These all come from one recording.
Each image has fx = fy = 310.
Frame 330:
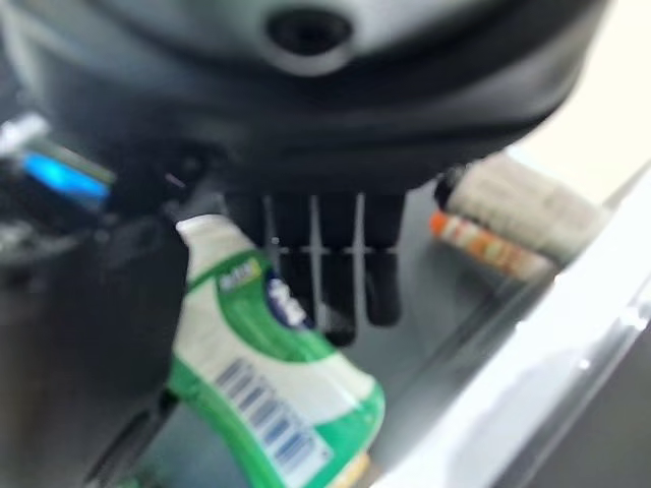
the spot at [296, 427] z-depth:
9 centimeters
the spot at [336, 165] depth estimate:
7 centimeters
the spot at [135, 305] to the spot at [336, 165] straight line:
6 centimeters
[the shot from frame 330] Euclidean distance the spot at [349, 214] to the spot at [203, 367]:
7 centimeters
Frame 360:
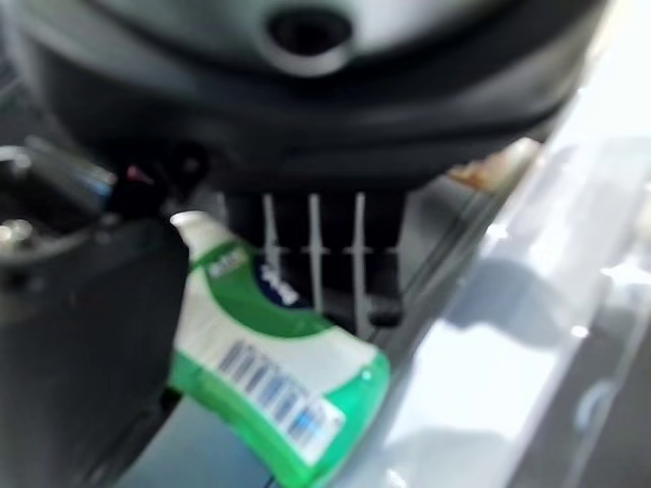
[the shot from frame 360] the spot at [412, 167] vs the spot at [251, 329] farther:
The spot at [251, 329]
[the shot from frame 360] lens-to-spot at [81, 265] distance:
6 centimeters
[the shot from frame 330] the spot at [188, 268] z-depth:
9 centimeters
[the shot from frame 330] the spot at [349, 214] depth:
12 centimeters
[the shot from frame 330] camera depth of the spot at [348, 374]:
10 centimeters
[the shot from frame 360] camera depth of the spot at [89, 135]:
6 centimeters
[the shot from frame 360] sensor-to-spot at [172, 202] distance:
8 centimeters
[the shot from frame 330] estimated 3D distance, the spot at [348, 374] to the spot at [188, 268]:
6 centimeters
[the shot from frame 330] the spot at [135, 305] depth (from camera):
8 centimeters
